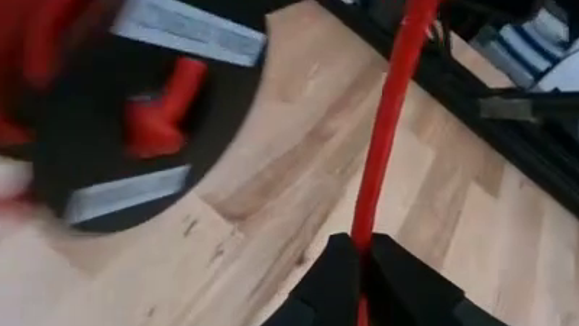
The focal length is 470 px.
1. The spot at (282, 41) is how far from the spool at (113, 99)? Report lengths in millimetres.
372 millimetres
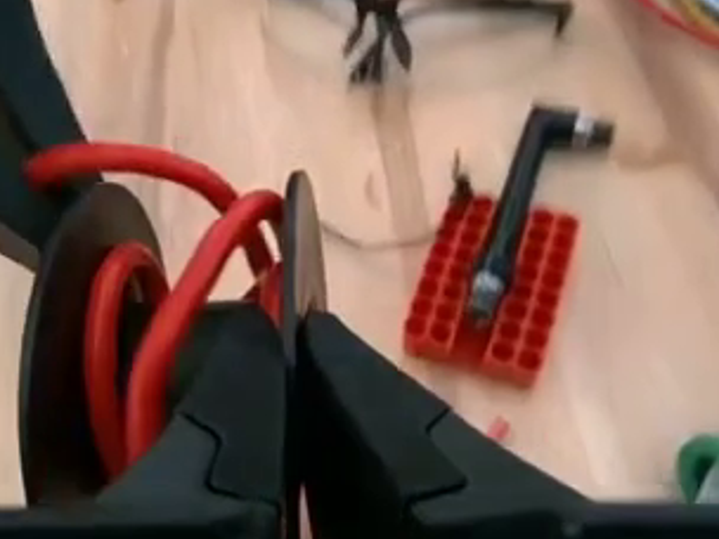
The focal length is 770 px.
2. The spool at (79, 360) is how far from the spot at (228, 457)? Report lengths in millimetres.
56 millimetres
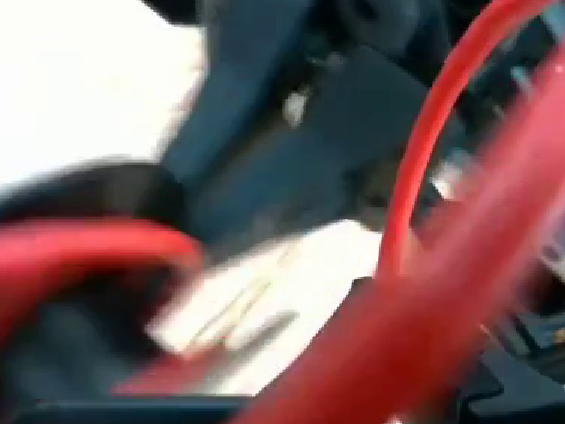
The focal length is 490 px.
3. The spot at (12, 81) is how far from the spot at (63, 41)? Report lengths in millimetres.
54 millimetres
